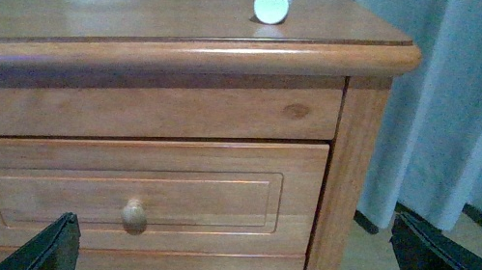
> Is the robot's tool lined up with the small white medicine bottle, allowing 3cm of error?
A: Yes
B: No
B
> Along the gripper's pointing direction, would the small white medicine bottle lie beyond a 50cm advance?
A: No
B: Yes
A
